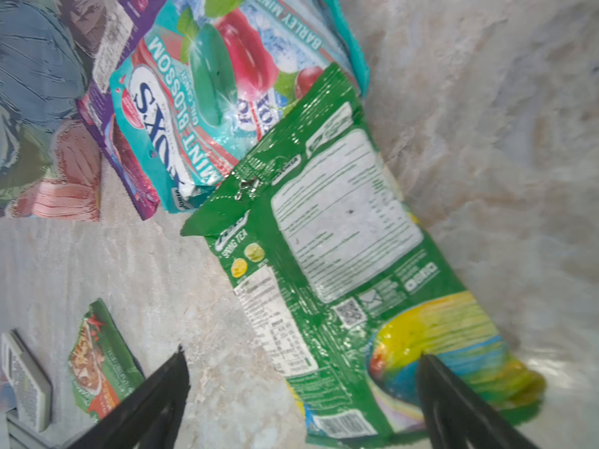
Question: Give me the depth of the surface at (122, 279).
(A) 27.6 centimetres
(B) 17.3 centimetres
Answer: (A) 27.6 centimetres

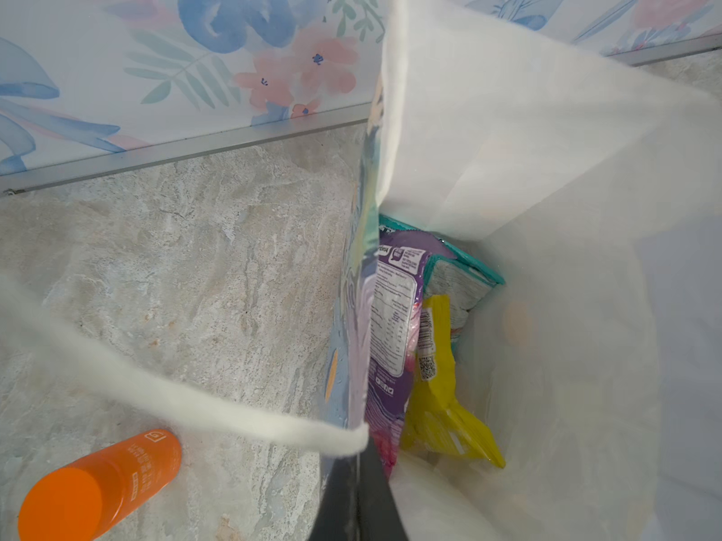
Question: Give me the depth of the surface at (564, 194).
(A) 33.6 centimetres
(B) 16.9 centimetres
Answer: (B) 16.9 centimetres

